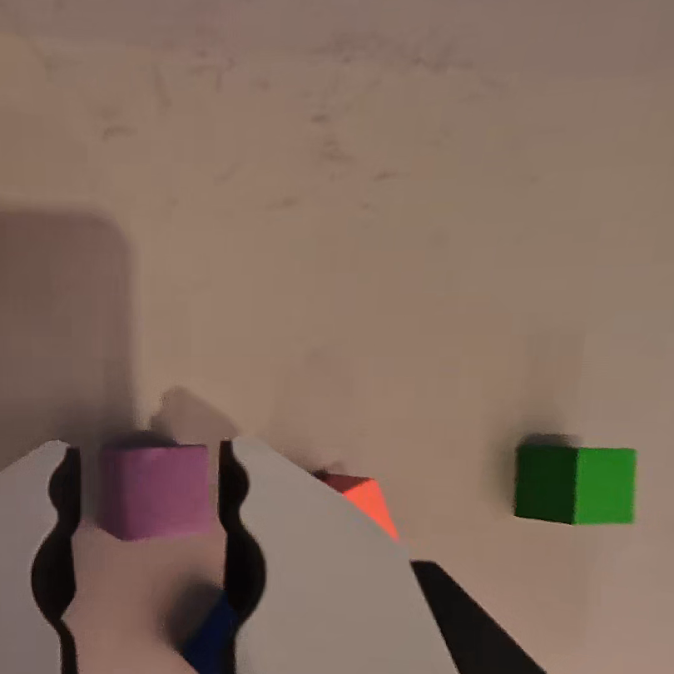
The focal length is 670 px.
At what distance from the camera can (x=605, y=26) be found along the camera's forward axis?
0.302 m

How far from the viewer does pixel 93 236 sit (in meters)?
0.192

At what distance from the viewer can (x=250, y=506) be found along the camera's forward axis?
10.4 cm

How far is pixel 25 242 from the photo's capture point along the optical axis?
181 mm

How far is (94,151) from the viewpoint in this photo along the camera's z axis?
19.6 centimetres

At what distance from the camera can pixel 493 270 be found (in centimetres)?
26.5

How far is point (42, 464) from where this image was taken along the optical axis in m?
0.108

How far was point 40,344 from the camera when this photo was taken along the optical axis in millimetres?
179

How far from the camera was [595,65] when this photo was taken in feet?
0.976
